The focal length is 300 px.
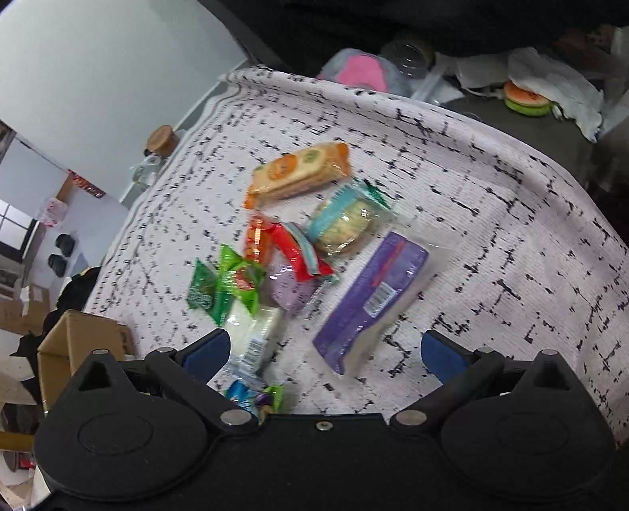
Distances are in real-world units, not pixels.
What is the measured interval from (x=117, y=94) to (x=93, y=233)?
799 mm

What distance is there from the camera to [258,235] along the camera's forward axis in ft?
0.836

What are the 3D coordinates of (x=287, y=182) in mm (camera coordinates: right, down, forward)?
(-24, -64, 257)

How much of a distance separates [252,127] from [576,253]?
1.166 feet

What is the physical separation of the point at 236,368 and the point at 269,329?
0.147 feet

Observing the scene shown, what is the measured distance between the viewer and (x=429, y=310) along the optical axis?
0.200 m

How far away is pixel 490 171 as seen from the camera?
192mm

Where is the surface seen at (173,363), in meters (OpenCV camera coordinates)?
(-0.043, 0.033, 0.080)

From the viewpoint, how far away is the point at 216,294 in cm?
25.9

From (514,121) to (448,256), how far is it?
19.4 centimetres

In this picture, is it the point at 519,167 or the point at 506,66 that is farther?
the point at 506,66

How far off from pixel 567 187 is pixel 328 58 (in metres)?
0.270

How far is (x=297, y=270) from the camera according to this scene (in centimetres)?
22.0

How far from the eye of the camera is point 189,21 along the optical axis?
887 mm

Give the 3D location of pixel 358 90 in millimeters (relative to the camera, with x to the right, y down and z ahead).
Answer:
(37, -143, 229)

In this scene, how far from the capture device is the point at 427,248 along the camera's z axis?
21.4 cm

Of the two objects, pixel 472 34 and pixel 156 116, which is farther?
pixel 156 116

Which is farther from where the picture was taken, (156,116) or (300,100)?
(156,116)

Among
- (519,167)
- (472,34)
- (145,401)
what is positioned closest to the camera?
(145,401)

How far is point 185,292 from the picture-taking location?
0.300 m

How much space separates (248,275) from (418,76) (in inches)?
11.76

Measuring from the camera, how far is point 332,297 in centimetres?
23.7

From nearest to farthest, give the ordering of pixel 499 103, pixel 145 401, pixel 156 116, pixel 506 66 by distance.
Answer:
pixel 145 401 < pixel 506 66 < pixel 499 103 < pixel 156 116
